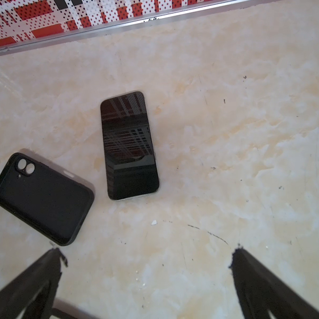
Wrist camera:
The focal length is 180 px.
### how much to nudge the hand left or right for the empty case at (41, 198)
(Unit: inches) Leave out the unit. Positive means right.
-5.7

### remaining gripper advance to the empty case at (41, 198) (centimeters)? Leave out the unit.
14.4

